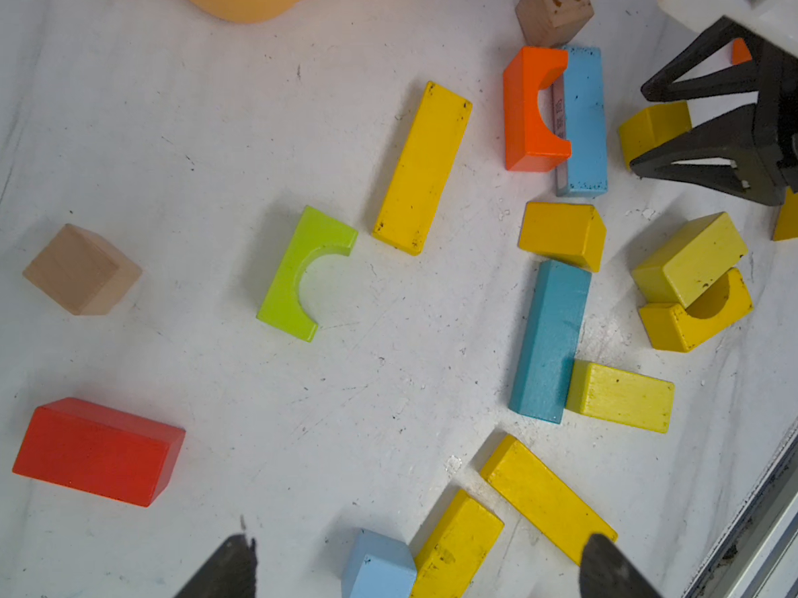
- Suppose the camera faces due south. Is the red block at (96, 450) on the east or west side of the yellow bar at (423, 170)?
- East
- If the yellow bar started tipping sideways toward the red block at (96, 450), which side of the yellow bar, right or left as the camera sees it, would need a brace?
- Left
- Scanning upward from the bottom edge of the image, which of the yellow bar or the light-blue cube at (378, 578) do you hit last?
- The yellow bar
